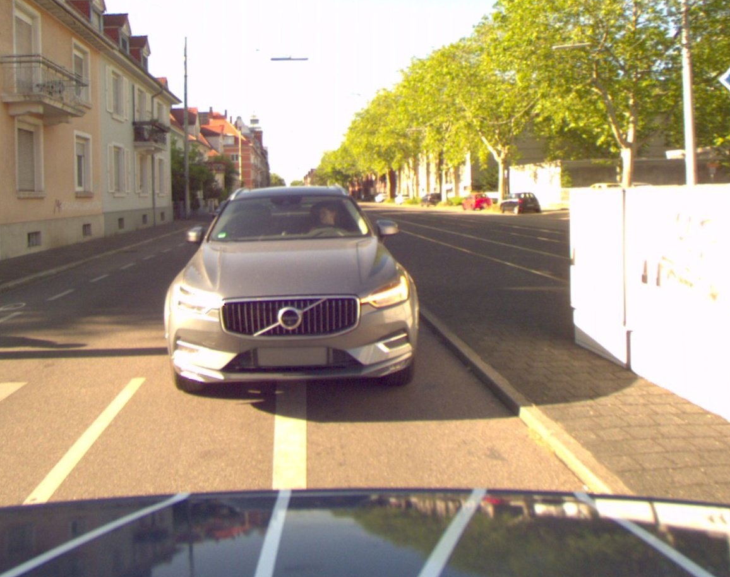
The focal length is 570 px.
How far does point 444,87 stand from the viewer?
48.2m

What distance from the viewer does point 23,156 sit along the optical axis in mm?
14442

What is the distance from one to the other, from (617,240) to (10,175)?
14.2m

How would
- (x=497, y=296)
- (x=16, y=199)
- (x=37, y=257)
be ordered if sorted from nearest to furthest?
1. (x=497, y=296)
2. (x=16, y=199)
3. (x=37, y=257)

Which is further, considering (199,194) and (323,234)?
(199,194)

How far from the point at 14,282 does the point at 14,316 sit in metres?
3.14

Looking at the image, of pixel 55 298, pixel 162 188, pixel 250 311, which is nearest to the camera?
pixel 250 311

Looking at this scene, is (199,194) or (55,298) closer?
(55,298)

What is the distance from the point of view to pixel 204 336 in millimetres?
3786

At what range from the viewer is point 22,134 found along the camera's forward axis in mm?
14355

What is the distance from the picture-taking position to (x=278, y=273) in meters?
4.44

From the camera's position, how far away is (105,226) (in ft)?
68.3

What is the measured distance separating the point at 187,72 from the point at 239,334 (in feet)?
120

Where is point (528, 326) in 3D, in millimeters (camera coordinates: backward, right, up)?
(-6992, 1771, -382)

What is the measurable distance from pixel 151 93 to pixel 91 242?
12064mm

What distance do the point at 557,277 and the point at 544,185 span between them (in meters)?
40.4

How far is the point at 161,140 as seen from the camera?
26252mm

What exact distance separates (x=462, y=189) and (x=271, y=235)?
68328 mm

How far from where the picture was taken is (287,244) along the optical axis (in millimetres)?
7211

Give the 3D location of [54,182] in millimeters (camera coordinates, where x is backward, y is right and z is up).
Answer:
(-16131, -9559, 3129)

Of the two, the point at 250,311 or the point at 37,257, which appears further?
the point at 37,257

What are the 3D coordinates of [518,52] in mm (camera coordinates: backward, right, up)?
(-27675, 7182, 11419)

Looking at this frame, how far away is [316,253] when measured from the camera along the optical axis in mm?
5253
